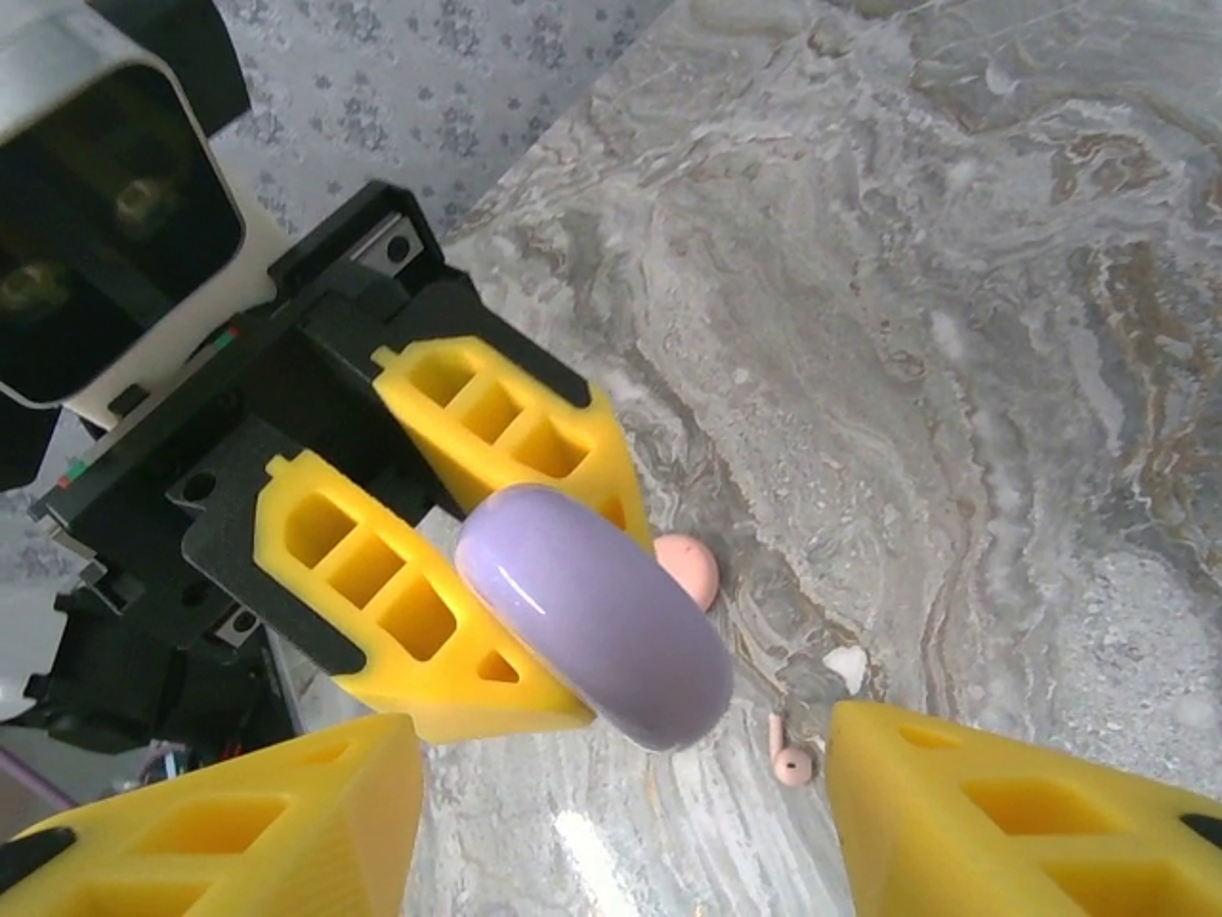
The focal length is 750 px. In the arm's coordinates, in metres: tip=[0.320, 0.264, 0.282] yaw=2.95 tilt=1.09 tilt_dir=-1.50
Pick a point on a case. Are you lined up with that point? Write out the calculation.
Case: at (592, 612)
Spot straight below the gripper: (649, 752)
Error right in the picture ≈ -0.002 m
Error up in the picture ≈ 0.016 m
Picture right, in the arm's axes = (cos(yaw), sin(yaw)) = (cos(2.95), sin(2.95)) = (-0.982, 0.190)
Picture up, in the arm's axes = (-sin(yaw), cos(yaw)) = (-0.190, -0.982)
Move = error right × picture right + error up × picture up = -0.002 × (-0.982, 0.190) + 0.016 × (-0.190, -0.982) = (-0.001, -0.016) m
New position = tip + move = (0.320, 0.264) + (-0.001, -0.016) = (0.319, 0.248) m
Distance to move = √((-0.001)² + (-0.016)²) = 0.016 m
Lined up (within 0.02 m)? 0.016 < 0.02, so yes
